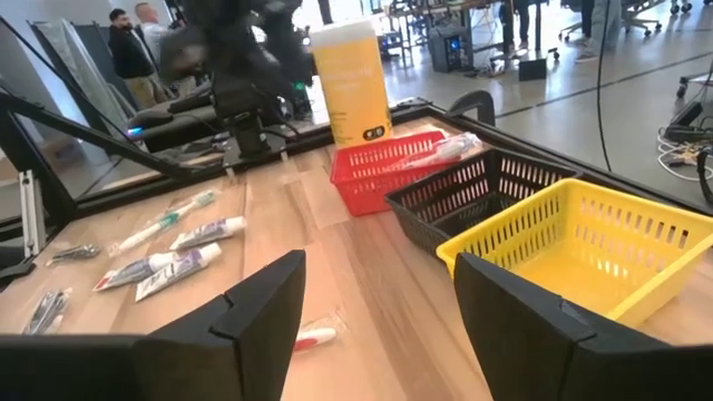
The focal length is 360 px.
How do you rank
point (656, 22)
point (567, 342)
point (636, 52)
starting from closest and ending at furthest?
1. point (567, 342)
2. point (636, 52)
3. point (656, 22)

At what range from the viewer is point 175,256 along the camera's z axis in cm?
43.2

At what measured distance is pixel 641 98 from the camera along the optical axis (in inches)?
108.36

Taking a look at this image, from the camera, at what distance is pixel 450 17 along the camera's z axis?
4.44 meters

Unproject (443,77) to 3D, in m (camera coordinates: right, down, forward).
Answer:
(1.112, -1.550, 4.461)

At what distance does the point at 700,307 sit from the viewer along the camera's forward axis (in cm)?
24.3

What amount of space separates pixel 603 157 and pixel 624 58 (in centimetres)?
241.3

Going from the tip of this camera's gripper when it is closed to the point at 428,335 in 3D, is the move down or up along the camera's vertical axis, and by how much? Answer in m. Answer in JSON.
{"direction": "down", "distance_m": 0.082}

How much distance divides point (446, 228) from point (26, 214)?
66.5cm

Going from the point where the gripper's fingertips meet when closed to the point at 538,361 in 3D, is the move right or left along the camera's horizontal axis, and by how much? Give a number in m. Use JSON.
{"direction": "right", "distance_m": 0.025}

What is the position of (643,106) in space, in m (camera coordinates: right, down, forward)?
(2.122, -0.708, 2.629)

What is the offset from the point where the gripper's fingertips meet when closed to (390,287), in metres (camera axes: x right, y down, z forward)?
(0.023, 0.058, 0.220)

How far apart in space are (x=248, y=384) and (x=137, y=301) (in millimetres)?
403

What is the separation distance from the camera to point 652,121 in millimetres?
2390

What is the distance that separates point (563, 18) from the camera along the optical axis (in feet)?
14.98

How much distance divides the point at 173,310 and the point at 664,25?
6.13 meters

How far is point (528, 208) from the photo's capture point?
298 mm

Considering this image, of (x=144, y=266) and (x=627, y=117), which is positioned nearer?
(x=144, y=266)

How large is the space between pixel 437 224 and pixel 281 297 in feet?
1.10

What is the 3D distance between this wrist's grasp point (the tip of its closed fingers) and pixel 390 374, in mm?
175

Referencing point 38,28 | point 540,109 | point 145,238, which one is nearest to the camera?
point 145,238

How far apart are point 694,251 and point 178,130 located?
1036mm

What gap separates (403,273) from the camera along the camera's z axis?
0.34m

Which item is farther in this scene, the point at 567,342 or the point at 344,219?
the point at 344,219

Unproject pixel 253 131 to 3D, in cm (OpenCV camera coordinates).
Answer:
(-19.1, -13.5, 69.1)

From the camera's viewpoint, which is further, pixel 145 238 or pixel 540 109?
pixel 540 109

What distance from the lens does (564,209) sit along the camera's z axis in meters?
0.32
